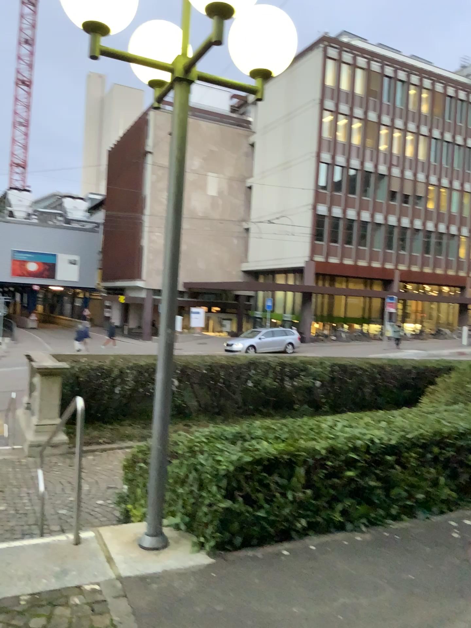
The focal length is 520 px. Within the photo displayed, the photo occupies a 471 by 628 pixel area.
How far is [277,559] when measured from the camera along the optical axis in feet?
11.5

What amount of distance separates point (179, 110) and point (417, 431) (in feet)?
10.8

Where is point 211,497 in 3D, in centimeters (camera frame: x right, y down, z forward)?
(-17, 136, 371)

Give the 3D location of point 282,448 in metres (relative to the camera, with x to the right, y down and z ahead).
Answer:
(0.36, 1.07, 3.96)

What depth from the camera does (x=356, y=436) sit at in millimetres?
4344

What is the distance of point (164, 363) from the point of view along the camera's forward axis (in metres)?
3.50

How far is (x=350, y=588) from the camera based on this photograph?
3.20m

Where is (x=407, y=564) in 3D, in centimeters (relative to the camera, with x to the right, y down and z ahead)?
(119, 177, 359)

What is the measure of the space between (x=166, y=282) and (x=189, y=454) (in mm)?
1563

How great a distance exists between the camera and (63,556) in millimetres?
3303

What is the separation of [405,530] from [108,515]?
2.32 meters

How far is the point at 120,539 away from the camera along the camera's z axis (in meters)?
3.58

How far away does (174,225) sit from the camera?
351 cm

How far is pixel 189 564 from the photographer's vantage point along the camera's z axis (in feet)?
11.0

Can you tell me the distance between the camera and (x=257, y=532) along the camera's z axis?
3633mm

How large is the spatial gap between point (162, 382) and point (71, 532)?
1.28 m
